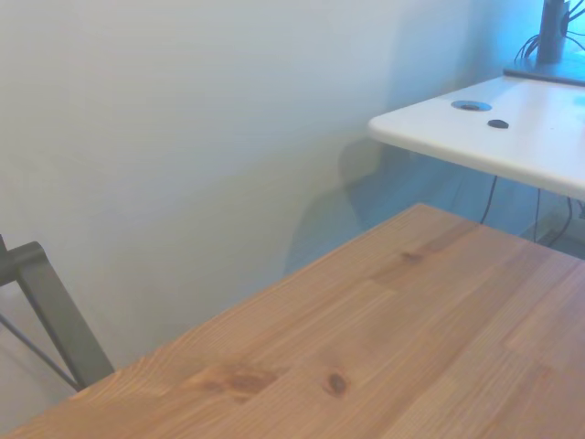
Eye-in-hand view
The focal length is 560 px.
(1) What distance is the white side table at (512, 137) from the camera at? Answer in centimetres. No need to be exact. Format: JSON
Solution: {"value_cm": 83}
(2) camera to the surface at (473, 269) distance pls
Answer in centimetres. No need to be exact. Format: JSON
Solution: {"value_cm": 53}
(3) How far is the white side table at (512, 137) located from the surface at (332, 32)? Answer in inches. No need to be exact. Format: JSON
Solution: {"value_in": 12}
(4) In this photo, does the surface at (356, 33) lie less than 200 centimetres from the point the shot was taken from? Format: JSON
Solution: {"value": true}
